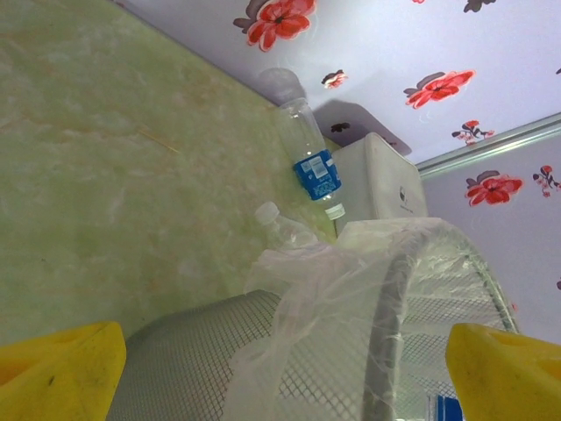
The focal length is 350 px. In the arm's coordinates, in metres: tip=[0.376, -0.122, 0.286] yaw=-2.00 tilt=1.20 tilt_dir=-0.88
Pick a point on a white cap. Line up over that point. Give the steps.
White cap: pixel (267, 212)
Going straight down, the gripper lands at: (20, 357)
Offset right in the image ≈ 0.221 m
Offset up in the image ≈ 0.199 m
Image right, in the arm's axes = (cos(yaw), sin(yaw)) = (cos(-2.00), sin(-2.00)) = (-0.416, -0.909)
Image up, in the arm's axes = (-sin(yaw), cos(yaw)) = (0.909, -0.416)
Move = offset right · image right + offset up · image up = 0.221 · (-0.416, -0.909) + 0.199 · (0.909, -0.416) = (0.089, -0.284) m
Goal = tip + move = (0.376, -0.122) + (0.089, -0.284) = (0.465, -0.406) m
Length of the move = √(0.089² + (-0.284)²) = 0.298 m
Already lined up (within 0.02 m)? 0.298 ≥ 0.02, so no
